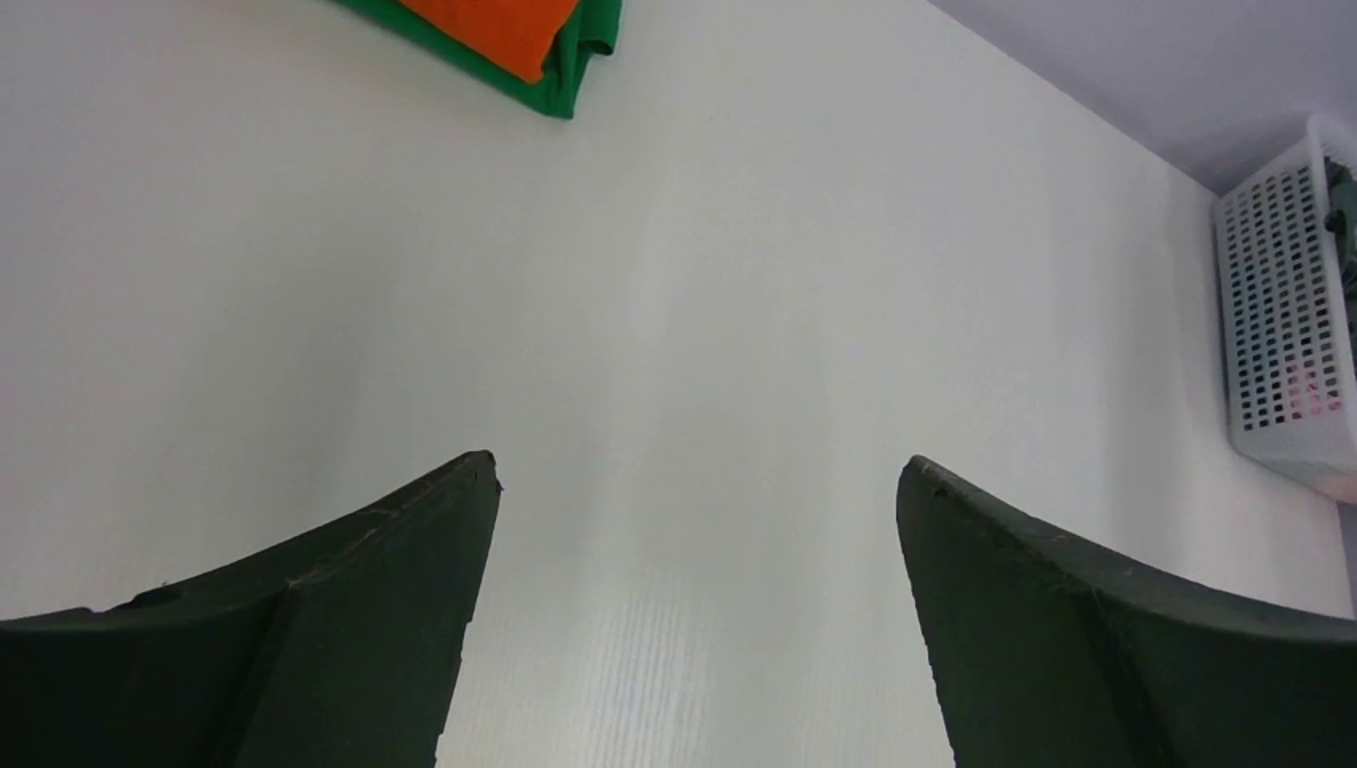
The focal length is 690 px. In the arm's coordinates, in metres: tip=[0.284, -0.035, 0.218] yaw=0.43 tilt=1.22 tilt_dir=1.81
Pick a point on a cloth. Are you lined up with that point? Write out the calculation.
Cloth: at (586, 39)
Where the gripper would land if it went straight down: (494, 543)
Gap right in the picture ≈ 0.020 m
Gap up in the picture ≈ 0.270 m
Picture right, in the arm's axes = (cos(yaw), sin(yaw)) = (cos(0.43), sin(0.43)) = (0.909, 0.417)
Picture up, in the arm's axes = (-sin(yaw), cos(yaw)) = (-0.417, 0.909)
Move = gap right × picture right + gap up × picture up = 0.020 × (0.909, 0.417) + 0.270 × (-0.417, 0.909) = (-0.094, 0.254) m
Target = tip + move = (0.284, -0.035) + (-0.094, 0.254) = (0.190, 0.219) m
Length of the move = √((-0.094)² + 0.254²) = 0.271 m
Lined up (within 0.02 m)? 0.271 ≥ 0.02, so no
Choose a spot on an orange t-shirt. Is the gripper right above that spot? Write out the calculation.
Orange t-shirt: at (506, 31)
Where the gripper would land if it went straight down: (494, 543)
Gap right in the picture ≈ -0.026 m
Gap up in the picture ≈ 0.239 m
Picture right, in the arm's axes = (cos(yaw), sin(yaw)) = (cos(0.43), sin(0.43)) = (0.909, 0.417)
Picture up, in the arm's axes = (-sin(yaw), cos(yaw)) = (-0.417, 0.909)
Move = gap right × picture right + gap up × picture up = -0.026 × (0.909, 0.417) + 0.239 × (-0.417, 0.909) = (-0.123, 0.206) m
Target = tip + move = (0.284, -0.035) + (-0.123, 0.206) = (0.161, 0.171) m
Length of the move = √((-0.123)² + 0.206²) = 0.240 m
Lined up (within 0.02 m)? 0.240 ≥ 0.02, so no
